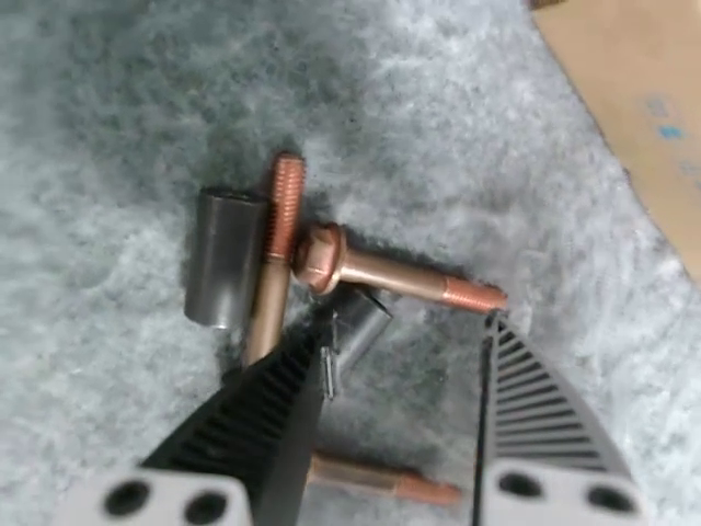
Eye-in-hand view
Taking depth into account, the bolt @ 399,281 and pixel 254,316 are 0.04 m apart.
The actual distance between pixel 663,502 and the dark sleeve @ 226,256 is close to 0.23 m.
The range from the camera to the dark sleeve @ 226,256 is 0.13 m.
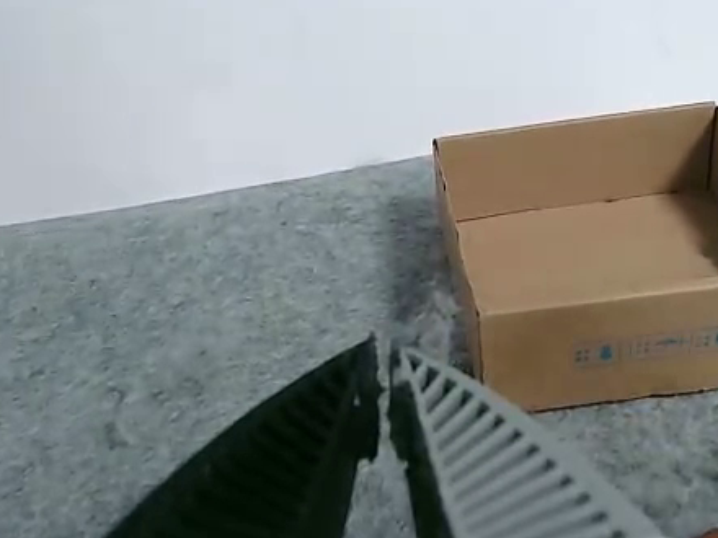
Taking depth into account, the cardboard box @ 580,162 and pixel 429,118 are 0.12 m apart.
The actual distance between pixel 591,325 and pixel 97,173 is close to 0.33 m.
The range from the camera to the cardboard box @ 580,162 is 0.38 m.
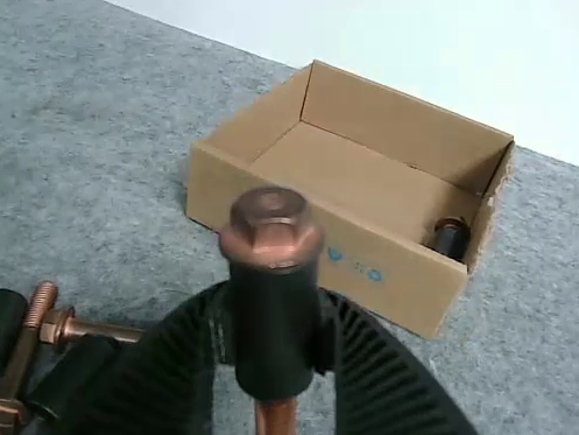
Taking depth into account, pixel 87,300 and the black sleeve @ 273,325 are 0.17 m apart.
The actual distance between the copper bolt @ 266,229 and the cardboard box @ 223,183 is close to 0.18 m.
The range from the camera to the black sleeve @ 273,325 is 0.11 m.
